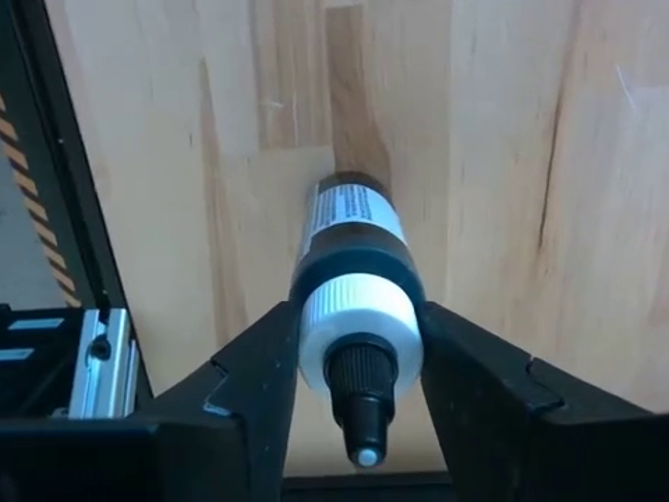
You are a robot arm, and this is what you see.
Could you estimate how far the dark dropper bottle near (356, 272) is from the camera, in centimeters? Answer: about 10.5 centimeters
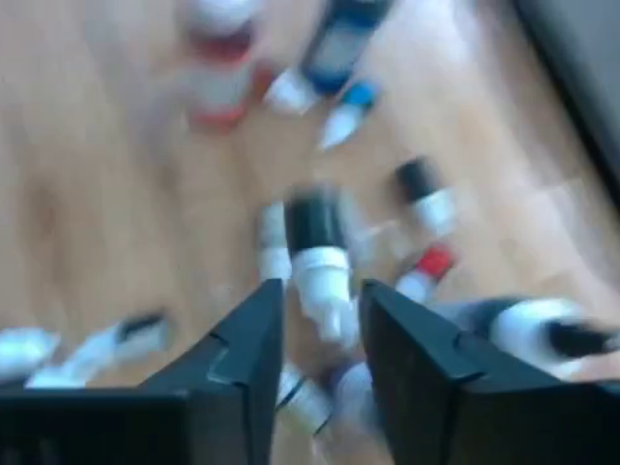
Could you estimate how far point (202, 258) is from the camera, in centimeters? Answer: about 22.9 centimeters
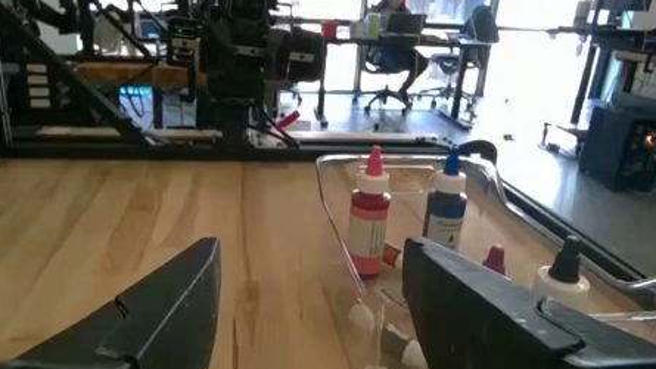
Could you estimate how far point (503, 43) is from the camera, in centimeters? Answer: about 453.4 centimeters
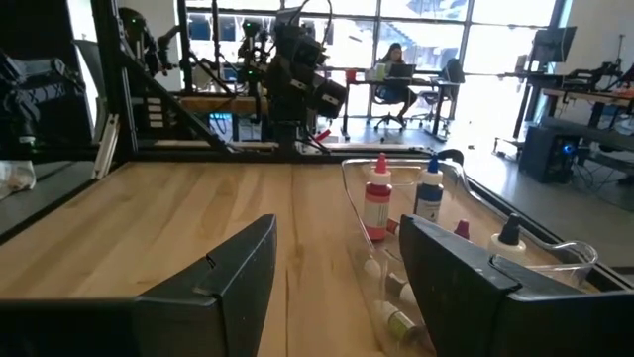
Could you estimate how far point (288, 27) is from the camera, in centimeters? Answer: about 59.0 centimeters
